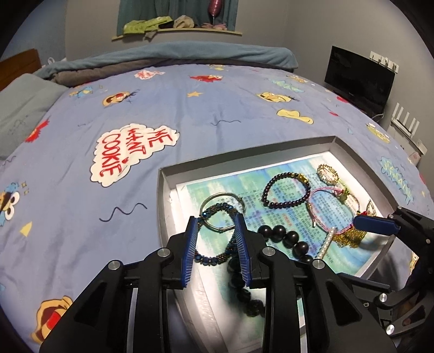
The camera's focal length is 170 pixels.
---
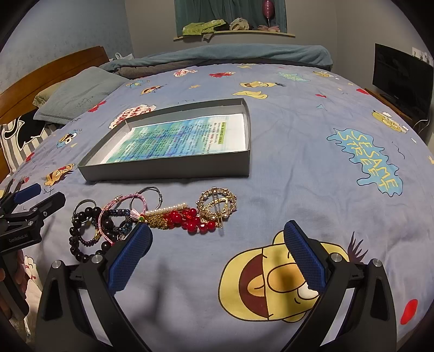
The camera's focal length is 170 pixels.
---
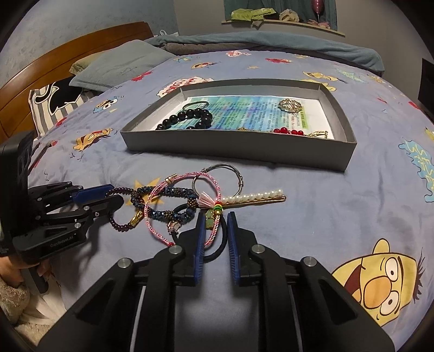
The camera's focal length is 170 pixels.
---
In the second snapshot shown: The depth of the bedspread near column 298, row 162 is 203 millimeters.
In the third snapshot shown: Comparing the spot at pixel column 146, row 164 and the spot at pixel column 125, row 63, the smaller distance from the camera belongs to the spot at pixel column 146, row 164.
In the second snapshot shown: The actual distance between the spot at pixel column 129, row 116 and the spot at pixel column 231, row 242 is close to 483 millimeters.
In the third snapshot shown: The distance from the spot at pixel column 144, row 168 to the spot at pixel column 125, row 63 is 951 millimeters.
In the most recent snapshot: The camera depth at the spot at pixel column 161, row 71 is 646 millimeters.
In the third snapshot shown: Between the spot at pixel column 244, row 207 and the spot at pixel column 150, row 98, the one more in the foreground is the spot at pixel column 244, row 207.
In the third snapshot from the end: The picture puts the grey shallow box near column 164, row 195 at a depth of 166 millimeters.
